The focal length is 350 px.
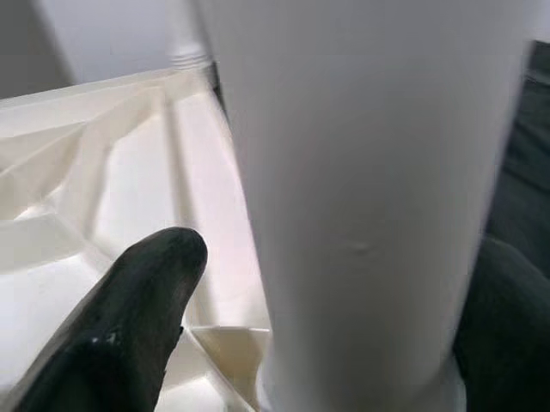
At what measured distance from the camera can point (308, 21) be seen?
0.042m

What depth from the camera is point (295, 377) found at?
0.062 meters

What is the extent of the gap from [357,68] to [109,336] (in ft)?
0.182

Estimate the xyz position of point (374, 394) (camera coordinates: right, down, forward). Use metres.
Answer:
(0.017, 0.033, 0.058)

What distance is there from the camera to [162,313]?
6.9 centimetres

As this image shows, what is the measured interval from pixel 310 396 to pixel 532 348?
3.7 centimetres

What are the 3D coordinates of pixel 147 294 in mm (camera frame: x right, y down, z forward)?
(-25, 18, 66)

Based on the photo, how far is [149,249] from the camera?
0.078 meters

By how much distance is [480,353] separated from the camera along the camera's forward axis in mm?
60

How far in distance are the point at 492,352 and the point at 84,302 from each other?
72 millimetres

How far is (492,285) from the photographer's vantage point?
61 millimetres

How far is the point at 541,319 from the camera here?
55mm

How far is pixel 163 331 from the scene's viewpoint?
0.069 metres

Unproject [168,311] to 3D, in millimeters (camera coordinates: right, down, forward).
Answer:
(-22, 23, 72)

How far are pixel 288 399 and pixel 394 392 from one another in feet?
0.063

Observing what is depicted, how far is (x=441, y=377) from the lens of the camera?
0.062 meters
